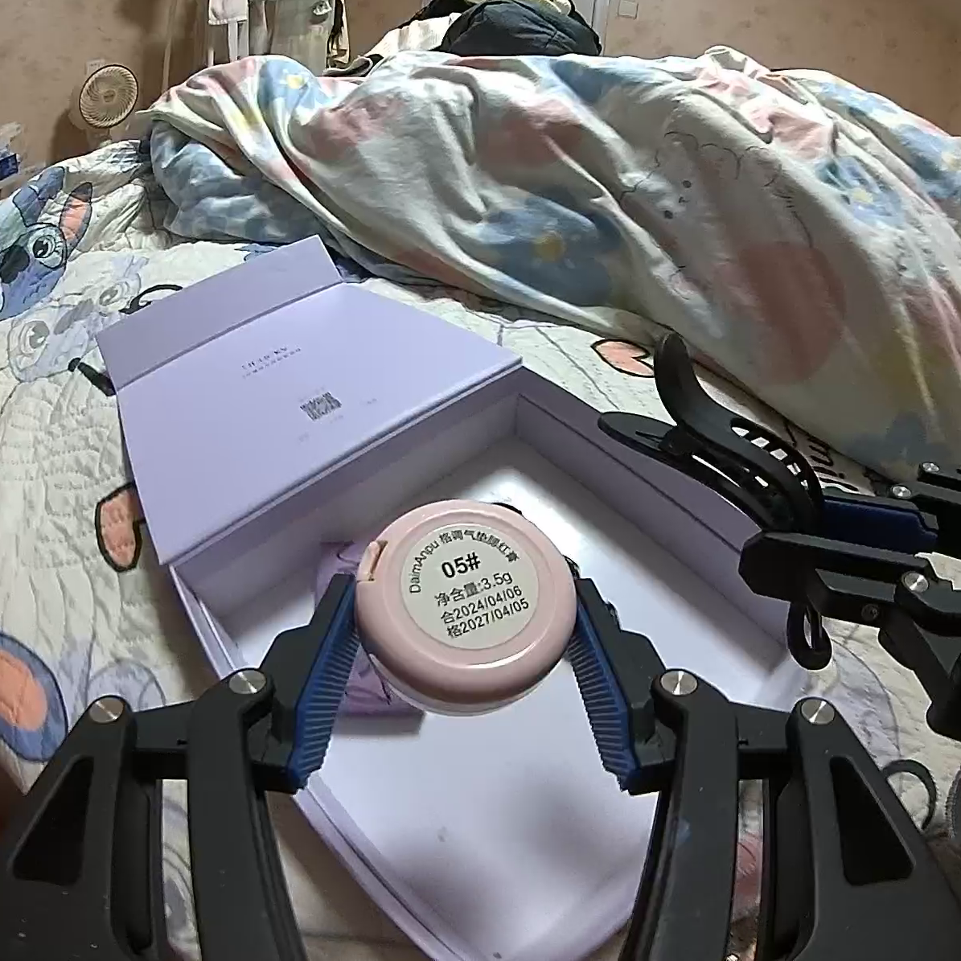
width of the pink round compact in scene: 4.6 centimeters
